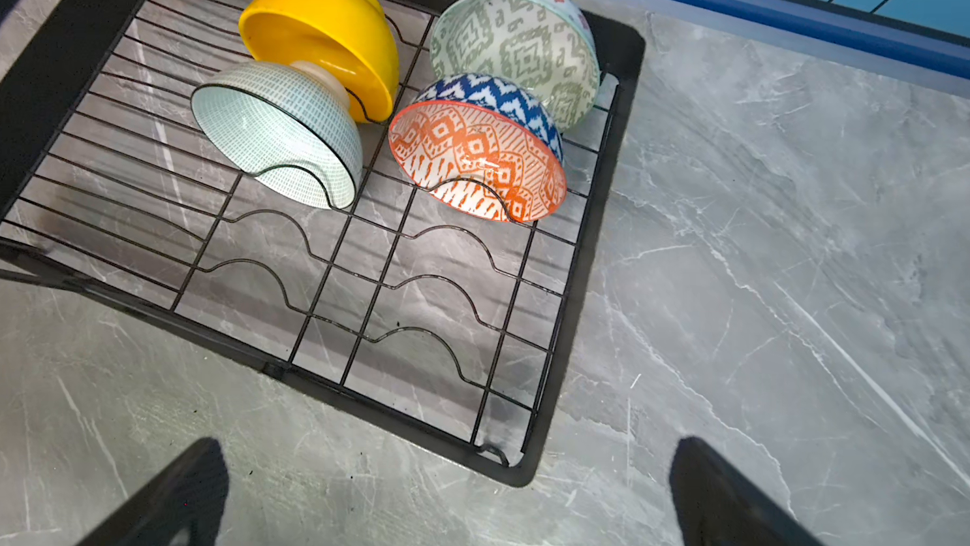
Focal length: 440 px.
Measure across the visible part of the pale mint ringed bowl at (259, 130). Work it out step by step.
Physical size ≈ 10.6 cm
Edges: (197, 88), (362, 165)
Size in pixels = √((362 - 197)² + (165 - 88)²) = 182 px
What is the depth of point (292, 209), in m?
0.34
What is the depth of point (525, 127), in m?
0.23
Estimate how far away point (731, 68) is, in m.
0.38
